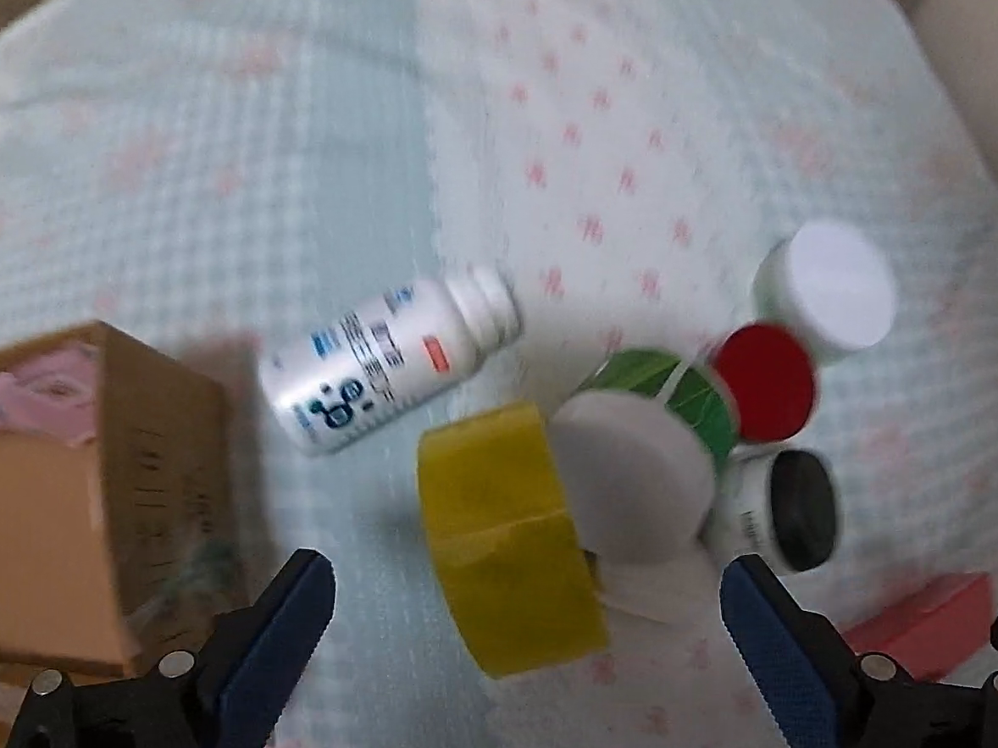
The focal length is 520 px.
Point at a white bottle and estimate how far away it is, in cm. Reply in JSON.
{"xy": [382, 365], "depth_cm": 19.0}
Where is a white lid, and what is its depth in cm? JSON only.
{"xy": [636, 462], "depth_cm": 15.8}
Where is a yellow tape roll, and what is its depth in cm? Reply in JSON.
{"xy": [505, 539], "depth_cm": 11.4}
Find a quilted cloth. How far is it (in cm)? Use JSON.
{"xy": [327, 153], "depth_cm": 24.0}
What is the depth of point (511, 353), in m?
0.23
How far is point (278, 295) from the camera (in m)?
0.23
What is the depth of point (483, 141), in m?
0.25
